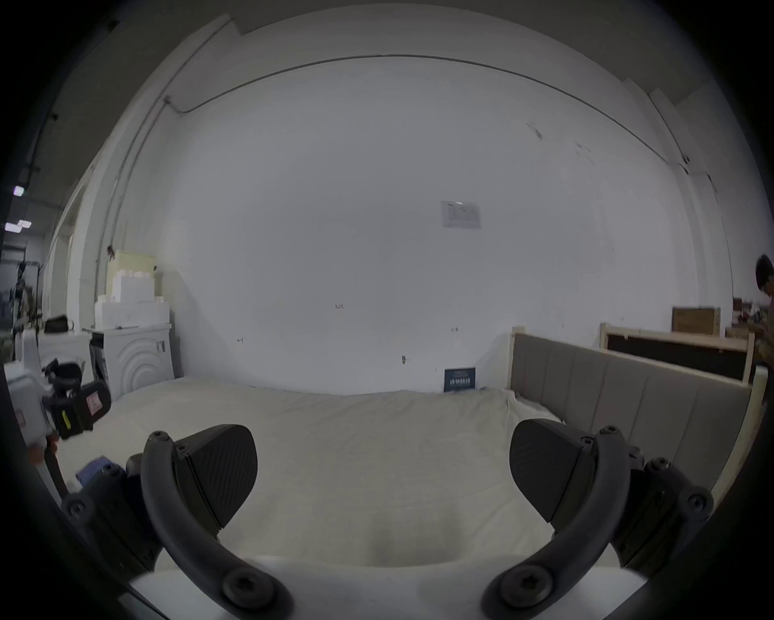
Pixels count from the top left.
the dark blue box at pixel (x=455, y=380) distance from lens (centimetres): 117.4
